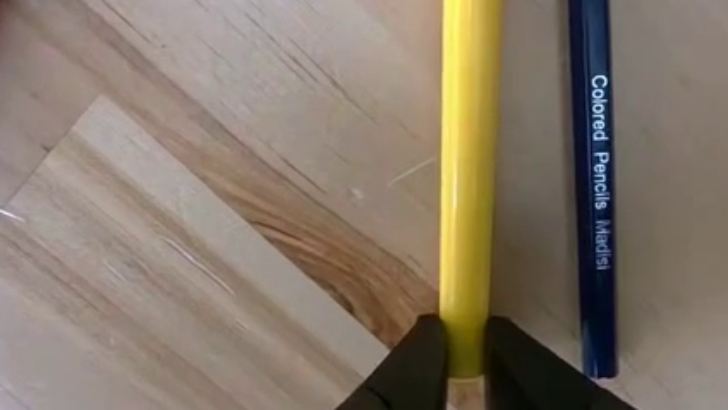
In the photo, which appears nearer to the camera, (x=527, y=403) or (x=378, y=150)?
(x=527, y=403)

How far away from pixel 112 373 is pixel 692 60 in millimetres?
137

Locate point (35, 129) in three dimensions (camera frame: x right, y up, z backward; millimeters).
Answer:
(-63, 14, -116)

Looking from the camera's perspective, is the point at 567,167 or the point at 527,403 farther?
the point at 567,167

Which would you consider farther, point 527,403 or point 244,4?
point 244,4

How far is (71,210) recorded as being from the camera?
0.118 m

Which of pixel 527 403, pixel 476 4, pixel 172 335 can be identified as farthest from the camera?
pixel 172 335

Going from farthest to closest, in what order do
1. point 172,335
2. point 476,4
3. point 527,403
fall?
1. point 172,335
2. point 476,4
3. point 527,403

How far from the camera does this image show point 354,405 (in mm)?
69

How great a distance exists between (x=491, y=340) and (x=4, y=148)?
0.330 ft

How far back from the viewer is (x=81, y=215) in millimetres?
118

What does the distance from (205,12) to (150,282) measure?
5.5cm

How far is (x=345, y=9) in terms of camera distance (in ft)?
0.362

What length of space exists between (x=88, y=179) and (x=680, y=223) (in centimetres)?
12.2

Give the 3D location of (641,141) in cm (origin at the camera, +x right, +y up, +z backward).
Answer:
(5.7, 1.3, -11.0)

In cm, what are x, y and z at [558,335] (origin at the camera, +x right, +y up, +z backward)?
(4.1, -2.7, -11.1)

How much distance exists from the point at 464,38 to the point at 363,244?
0.045 m

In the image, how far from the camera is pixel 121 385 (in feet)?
0.398

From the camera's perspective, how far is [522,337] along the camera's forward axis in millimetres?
90

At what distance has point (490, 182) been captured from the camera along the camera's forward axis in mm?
98

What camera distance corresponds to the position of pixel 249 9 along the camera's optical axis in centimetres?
11.1

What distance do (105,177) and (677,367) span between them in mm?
128

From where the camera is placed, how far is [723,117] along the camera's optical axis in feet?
0.355
